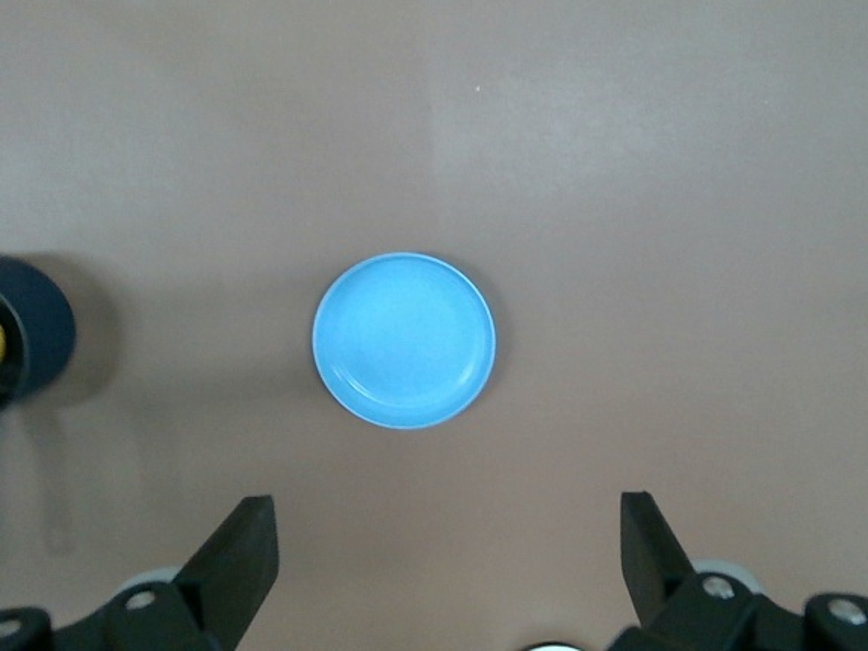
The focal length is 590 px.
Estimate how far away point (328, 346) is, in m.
0.65
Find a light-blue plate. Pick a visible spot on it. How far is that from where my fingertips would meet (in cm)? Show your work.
Where the fingertips would meet: at (449, 503), depth ≈ 16.4 cm
Light-blue plate: at (403, 340), depth ≈ 65.8 cm
Ahead = object depth − fingertip depth = 65.8 − 16.4 = 49.4 cm
Right of the fingertips ≈ -8.4 cm
Down from the fingertips ≈ -0.4 cm
Total distance = √(ahead² + right² + down²) = √(49.4² + (-8.4)² + (-0.4)²) = 50.1 cm
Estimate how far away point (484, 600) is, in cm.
73.2
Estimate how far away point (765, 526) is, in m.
0.73
